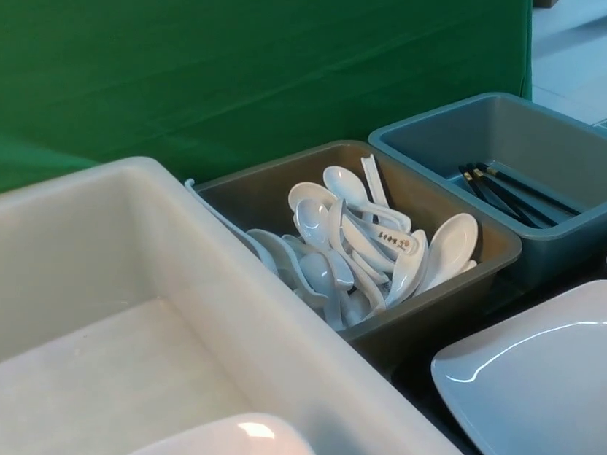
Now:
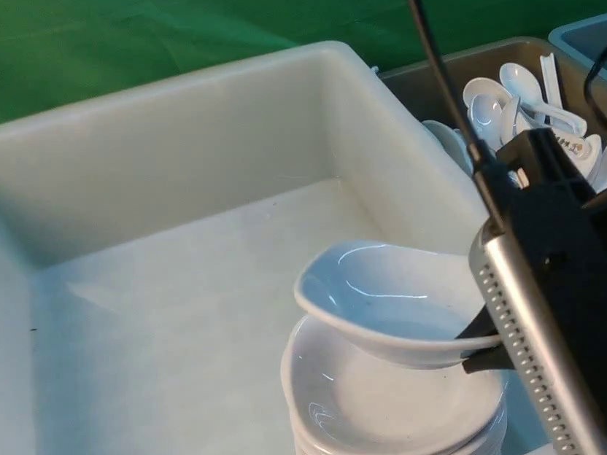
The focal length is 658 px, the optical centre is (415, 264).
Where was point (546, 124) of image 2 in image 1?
[374, 223]
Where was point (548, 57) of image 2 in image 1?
[369, 158]
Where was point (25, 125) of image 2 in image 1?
out of view
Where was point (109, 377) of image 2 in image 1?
out of view
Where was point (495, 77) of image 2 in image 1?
[318, 181]
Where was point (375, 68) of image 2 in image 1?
[190, 181]
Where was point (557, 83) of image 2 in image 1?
[380, 182]
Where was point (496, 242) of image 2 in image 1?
moved
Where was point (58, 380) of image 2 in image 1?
out of view
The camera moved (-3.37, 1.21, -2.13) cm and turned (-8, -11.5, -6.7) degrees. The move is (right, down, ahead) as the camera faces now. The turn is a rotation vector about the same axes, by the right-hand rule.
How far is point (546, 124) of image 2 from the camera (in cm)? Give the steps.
Same point in image 1: (374, 223)
Lens distortion: small
Corrected for the turn = (374, 223) rotated by (8, 11.5, 6.7) degrees = (518, 132)
Shift in x = 518 − 546 = -28 px
Pixels from centre = 518 − 415 = 103 px
Depth = (focal length × move right − pixels from centre × move ahead) ÷ shift = (658 × (-3.37) − 103 × (-2.13)) ÷ (-28) = (-2217.46 − (-219.39)) ÷ (-28) = -1998.07 ÷ (-28) = 71.4 cm
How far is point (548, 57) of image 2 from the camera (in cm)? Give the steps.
Same point in image 1: (369, 158)
Lens distortion: small
Corrected for the turn = (369, 158) rotated by (8, 11.5, 6.7) degrees = (521, 63)
Shift in x = 521 − 548 = -27 px
Pixels from centre = 521 − 415 = 106 px
Depth = (focal length × move right − pixels from centre × move ahead) ÷ shift = (658 × (-3.37) − 106 × (-2.13)) ÷ (-27) = (-2217.46 − (-225.78)) ÷ (-27) = -1991.68 ÷ (-27) = 73.8 cm
